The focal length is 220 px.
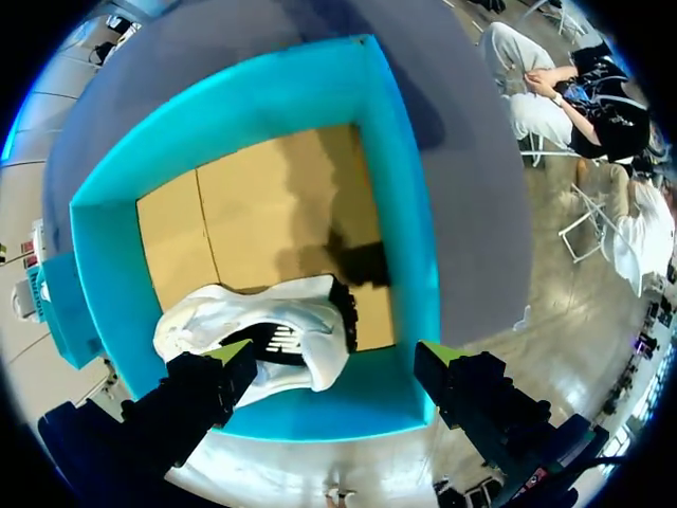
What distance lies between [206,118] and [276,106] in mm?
62

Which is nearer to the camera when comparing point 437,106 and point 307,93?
point 307,93

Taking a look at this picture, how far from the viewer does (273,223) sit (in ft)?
0.818

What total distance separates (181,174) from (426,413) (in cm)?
38.9

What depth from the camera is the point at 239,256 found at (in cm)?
25.9

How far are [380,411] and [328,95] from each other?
28.4 cm

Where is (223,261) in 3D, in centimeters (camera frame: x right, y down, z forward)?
(-14.5, 0.3, 26.2)

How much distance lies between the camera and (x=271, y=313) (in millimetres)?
179

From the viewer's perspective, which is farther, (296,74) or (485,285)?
(485,285)

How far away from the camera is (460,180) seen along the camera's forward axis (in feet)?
0.765

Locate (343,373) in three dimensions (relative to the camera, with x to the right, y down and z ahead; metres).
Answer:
(0.008, 0.134, 0.240)

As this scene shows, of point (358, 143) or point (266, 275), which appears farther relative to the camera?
point (266, 275)

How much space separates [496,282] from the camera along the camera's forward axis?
0.259 m

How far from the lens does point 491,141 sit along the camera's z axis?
217mm

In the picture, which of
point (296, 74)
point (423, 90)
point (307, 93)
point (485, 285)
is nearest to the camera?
point (296, 74)

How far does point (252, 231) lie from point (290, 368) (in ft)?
0.531

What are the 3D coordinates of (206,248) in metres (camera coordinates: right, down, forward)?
(-0.171, -0.015, 0.259)

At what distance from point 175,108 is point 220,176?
0.469ft

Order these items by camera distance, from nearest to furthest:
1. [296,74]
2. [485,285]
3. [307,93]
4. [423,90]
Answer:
1. [296,74]
2. [307,93]
3. [423,90]
4. [485,285]

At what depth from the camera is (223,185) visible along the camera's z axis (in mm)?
243

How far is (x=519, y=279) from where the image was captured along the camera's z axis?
0.843 feet

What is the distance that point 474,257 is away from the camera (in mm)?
253

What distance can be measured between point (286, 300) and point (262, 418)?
5.16 inches
